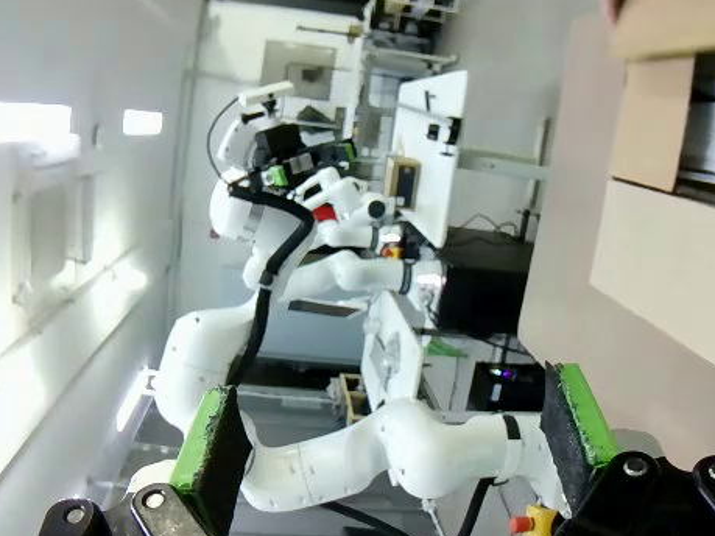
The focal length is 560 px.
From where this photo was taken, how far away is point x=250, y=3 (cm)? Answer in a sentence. From the viewpoint of this photo, point x=250, y=3 is 473.4 centimetres away.
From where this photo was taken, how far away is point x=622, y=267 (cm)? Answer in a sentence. From the viewpoint of this photo, point x=622, y=267 is 55.3 centimetres away.
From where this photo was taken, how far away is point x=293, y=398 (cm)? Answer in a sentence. From the viewpoint of this photo, point x=293, y=398 is 478.9 centimetres away.
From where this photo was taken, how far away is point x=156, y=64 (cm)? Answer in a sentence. From the viewpoint of this photo, point x=156, y=64 is 355.3 centimetres away.
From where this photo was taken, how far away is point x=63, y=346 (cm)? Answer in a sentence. From the viewpoint of this photo, point x=63, y=346 is 257.3 centimetres away.
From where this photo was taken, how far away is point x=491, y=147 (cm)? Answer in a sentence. From the viewpoint of this photo, point x=491, y=147 is 328.9 centimetres away.
